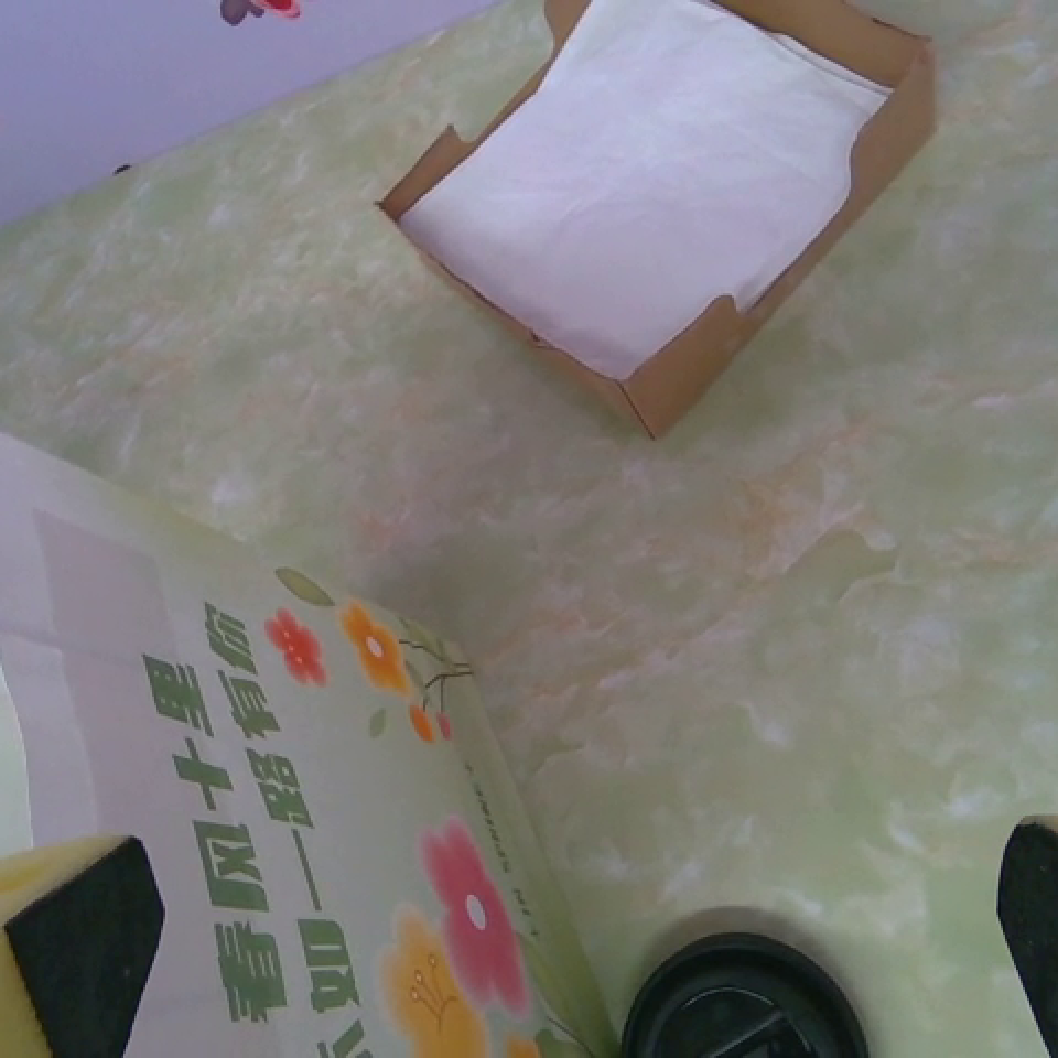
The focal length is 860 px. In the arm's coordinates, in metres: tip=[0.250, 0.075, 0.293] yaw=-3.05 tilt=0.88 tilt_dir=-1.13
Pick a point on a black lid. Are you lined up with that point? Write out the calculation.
Black lid: pixel (743, 1010)
Going straight down, the gripper lands at: (852, 862)
Offset right in the picture ≈ -0.042 m
Offset up in the picture ≈ -0.049 m
Picture right, in the arm's axes = (cos(yaw), sin(yaw)) = (cos(-3.05), sin(-3.05)) = (-0.996, -0.091)
Picture up, in the arm's axes = (-sin(yaw), cos(yaw)) = (0.091, -0.996)
Move = offset right × picture right + offset up × picture up = -0.042 × (-0.996, -0.091) + (-0.049) × (0.091, -0.996) = (0.037, 0.053) m
New position = tip + move = (0.250, 0.075) + (0.037, 0.053) = (0.287, 0.128) m
Length of the move = √(0.037² + 0.053²) = 0.065 m
Lined up (within 0.02 m)? 0.065 ≥ 0.02, so no
